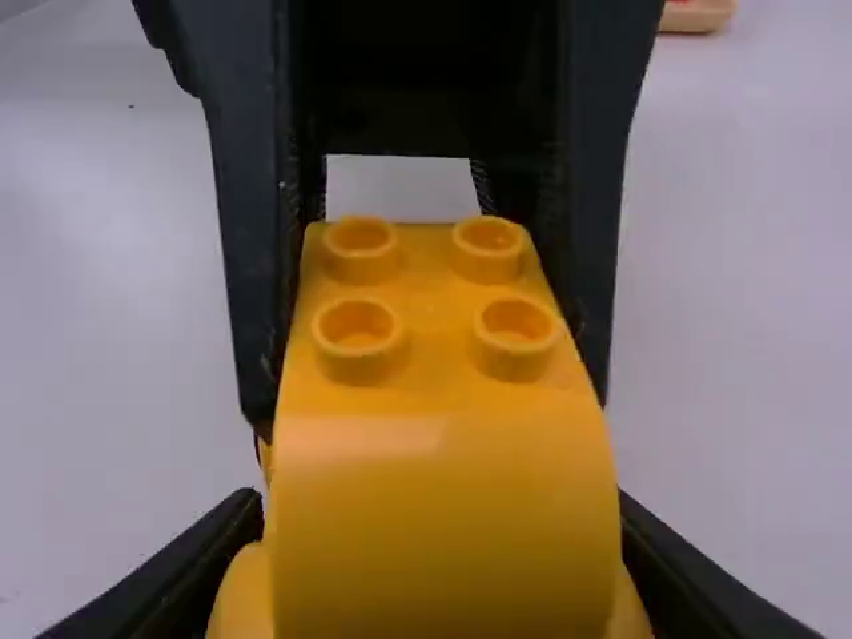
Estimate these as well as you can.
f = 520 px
Report the horizontal and vertical correction that brings the gripper in line with the yellow block seen at (445, 498). Tell me briefly. Answer: Roughly 1 mm to the right and 35 mm up.
